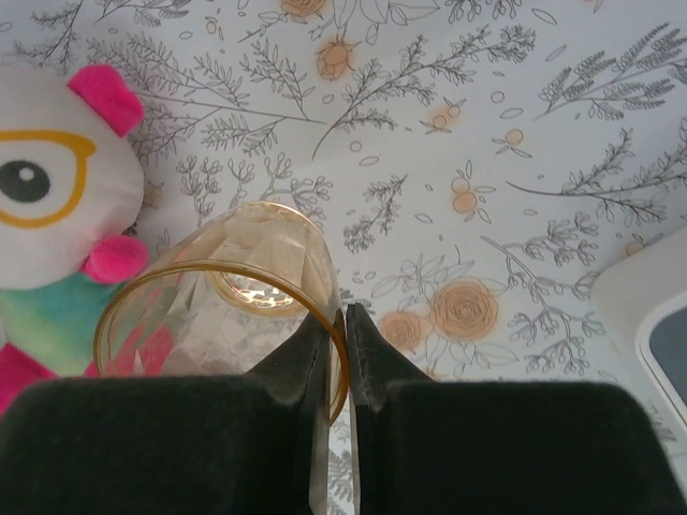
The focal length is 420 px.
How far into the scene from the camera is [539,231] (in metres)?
0.233

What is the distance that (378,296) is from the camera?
0.855 ft

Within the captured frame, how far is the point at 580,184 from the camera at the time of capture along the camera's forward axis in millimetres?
223

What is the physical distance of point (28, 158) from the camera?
0.201 m

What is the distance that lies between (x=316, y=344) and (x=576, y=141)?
19.1 cm

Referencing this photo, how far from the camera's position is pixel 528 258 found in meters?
0.238

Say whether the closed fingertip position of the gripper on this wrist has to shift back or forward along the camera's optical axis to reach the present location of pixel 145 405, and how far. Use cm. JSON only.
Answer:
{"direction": "back", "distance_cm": 11.6}

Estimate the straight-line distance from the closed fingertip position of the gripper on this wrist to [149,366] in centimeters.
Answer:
6.7

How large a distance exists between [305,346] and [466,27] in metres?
0.194

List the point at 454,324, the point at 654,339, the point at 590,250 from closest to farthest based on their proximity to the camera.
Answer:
the point at 654,339 → the point at 590,250 → the point at 454,324

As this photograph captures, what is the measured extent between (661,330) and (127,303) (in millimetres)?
208

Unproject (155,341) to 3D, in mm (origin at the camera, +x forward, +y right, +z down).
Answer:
(144, -65, 29)

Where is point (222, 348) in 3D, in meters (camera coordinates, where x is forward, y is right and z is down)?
(0.161, -0.047, 0.035)

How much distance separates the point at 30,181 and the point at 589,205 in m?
0.285

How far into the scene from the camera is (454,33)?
0.711 ft

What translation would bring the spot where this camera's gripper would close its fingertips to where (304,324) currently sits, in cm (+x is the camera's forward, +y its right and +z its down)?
(-3.2, -1.0, 0.0)

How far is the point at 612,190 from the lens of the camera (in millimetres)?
221

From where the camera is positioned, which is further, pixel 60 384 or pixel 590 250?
pixel 590 250

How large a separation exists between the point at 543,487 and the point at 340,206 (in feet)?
0.742

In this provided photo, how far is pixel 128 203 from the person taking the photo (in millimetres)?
236

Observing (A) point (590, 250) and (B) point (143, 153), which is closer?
(A) point (590, 250)

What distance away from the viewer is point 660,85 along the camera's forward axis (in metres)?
0.206

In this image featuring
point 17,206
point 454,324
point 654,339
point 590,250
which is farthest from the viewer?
point 454,324

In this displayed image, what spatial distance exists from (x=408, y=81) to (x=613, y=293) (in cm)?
15.1

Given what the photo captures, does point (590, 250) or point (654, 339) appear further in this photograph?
point (590, 250)

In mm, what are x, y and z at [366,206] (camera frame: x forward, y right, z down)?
(248, 12, -29)

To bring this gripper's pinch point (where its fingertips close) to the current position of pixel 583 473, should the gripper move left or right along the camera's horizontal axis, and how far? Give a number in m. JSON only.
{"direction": "right", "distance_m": 0.019}
